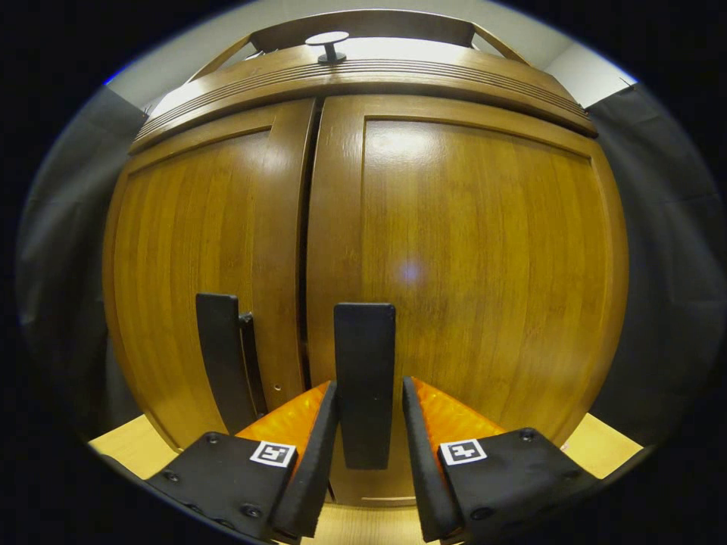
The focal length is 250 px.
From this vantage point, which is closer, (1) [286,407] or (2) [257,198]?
(1) [286,407]

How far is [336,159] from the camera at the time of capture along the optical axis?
150 millimetres

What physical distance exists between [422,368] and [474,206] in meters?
0.129

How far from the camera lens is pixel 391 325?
4.62 inches

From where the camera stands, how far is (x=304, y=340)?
15.7cm

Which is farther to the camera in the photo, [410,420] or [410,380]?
[410,380]

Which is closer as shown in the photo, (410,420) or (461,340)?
(410,420)

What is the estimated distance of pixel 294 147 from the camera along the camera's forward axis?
0.504 ft

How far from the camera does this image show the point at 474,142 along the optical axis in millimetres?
143

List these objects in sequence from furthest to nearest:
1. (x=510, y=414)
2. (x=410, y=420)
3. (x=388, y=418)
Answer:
(x=510, y=414) → (x=388, y=418) → (x=410, y=420)

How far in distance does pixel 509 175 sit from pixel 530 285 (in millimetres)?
92

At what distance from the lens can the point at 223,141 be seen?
15.8cm

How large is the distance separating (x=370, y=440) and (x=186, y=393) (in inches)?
7.66

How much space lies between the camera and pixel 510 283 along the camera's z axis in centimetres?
14.3

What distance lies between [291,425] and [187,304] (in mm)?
148

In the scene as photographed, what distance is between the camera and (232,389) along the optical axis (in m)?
0.126

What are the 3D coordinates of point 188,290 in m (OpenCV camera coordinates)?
(-0.146, 0.016, 0.164)

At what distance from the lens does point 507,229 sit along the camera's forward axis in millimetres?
143

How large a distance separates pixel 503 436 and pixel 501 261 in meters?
0.122

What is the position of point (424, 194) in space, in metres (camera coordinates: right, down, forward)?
(0.039, -0.057, 0.147)

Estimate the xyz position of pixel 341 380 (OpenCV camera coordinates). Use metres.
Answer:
(-0.012, 0.066, 0.119)

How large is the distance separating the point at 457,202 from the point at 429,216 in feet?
0.076

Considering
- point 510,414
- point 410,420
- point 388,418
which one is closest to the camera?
point 410,420
